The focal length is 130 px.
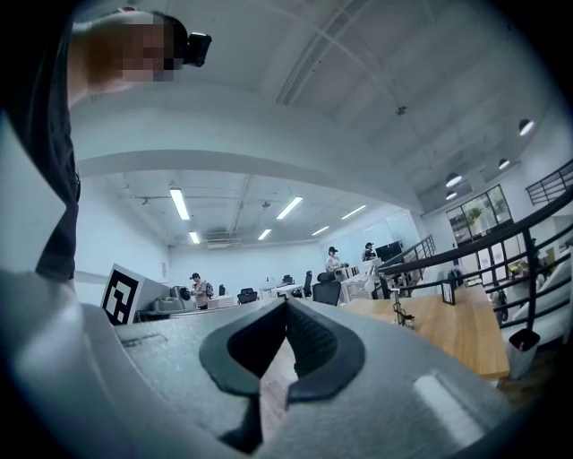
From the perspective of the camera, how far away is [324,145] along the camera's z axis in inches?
64.61

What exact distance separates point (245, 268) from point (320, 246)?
12.885 ft

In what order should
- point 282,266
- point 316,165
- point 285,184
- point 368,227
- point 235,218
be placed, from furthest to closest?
point 282,266 → point 368,227 → point 235,218 → point 285,184 → point 316,165

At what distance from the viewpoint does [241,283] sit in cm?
539.4

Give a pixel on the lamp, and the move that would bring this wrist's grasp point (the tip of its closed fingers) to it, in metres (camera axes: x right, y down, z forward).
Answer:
(398,310), offset (0.588, 0.375, 0.423)

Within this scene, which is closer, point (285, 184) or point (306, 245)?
point (285, 184)

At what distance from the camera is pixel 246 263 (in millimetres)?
5755

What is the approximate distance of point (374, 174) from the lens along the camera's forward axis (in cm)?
225.5

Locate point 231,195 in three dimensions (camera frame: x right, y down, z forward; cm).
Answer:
(-149.2, -87.7, 332.5)

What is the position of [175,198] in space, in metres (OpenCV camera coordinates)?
(-2.088, -0.568, 2.028)

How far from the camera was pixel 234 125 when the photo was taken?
1.035m

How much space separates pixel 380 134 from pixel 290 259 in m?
5.841

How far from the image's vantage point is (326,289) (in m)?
1.754

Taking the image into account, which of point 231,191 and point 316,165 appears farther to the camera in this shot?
point 231,191

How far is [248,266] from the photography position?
18.829ft

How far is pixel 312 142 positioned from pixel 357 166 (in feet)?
3.060

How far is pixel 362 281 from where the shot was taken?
86.51 inches

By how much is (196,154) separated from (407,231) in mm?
5989
